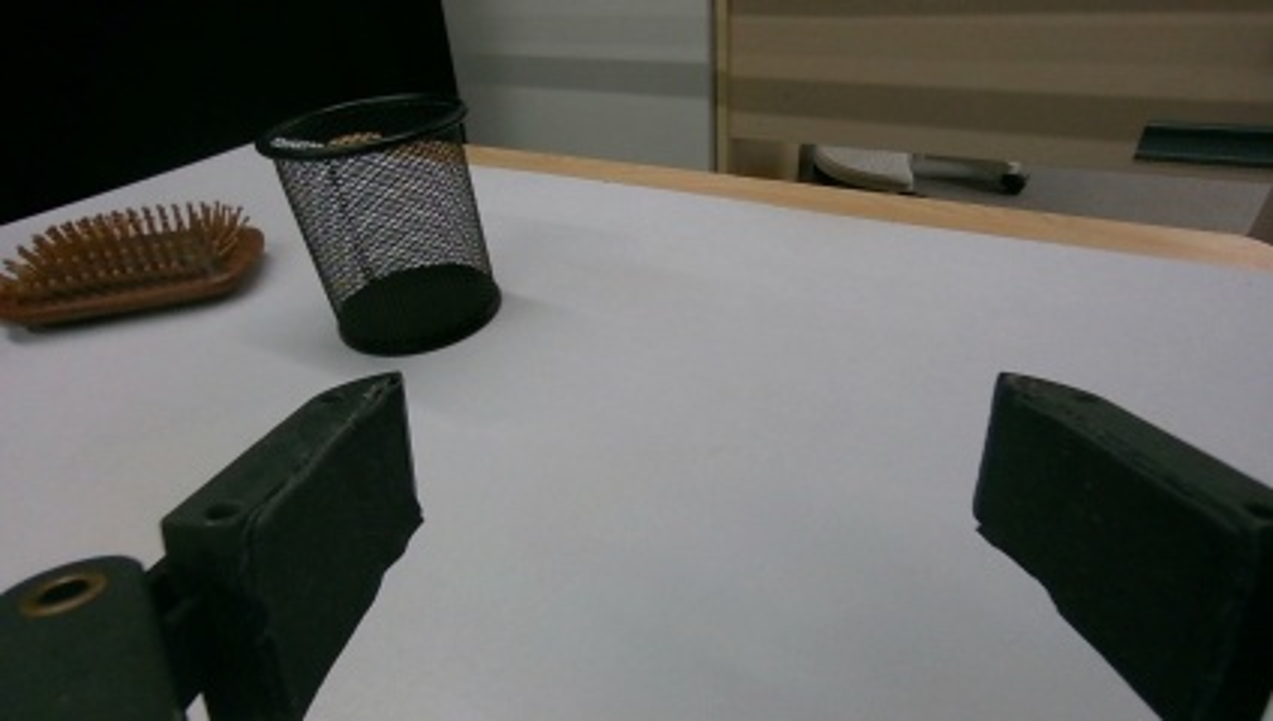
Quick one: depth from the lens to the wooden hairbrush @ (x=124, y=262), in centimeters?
37.8 centimeters.
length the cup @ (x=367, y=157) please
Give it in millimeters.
125 millimeters.
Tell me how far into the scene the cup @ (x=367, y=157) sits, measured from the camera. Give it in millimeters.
258 millimeters.
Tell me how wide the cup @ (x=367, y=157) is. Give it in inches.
3.0 inches.
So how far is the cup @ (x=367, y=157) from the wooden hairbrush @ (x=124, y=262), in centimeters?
22.8 centimeters.
